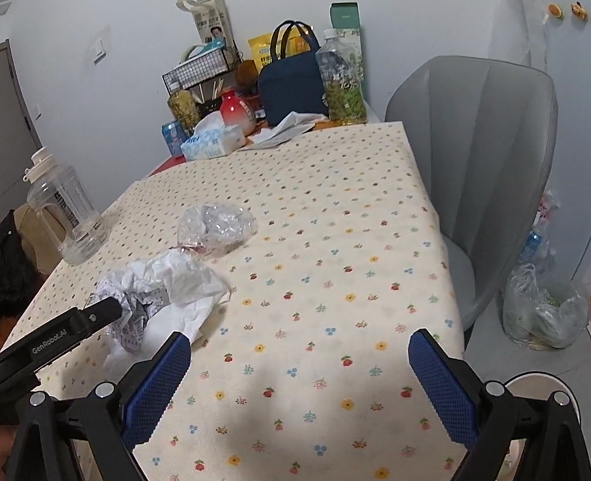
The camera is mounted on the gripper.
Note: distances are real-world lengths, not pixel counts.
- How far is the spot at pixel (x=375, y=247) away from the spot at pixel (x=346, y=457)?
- The actual distance between the spot at pixel (x=375, y=247) and the spot at pixel (x=346, y=457) is close to 18.4 centimeters.
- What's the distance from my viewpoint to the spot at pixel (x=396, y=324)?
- In this image, the depth of the spot at pixel (x=396, y=324) is roughly 18.4 centimeters.
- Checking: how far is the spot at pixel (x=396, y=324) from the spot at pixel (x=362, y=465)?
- The distance of the spot at pixel (x=396, y=324) from the spot at pixel (x=362, y=465) is about 10.2 centimeters.
